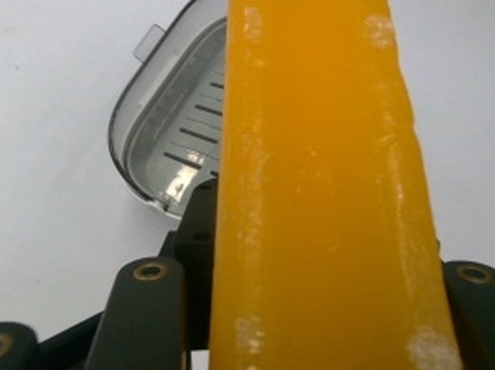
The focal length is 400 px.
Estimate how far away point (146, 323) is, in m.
0.065
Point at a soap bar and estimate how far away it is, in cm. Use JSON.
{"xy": [335, 359], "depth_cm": 6.4}
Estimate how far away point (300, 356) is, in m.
0.064
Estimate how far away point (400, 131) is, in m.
0.082
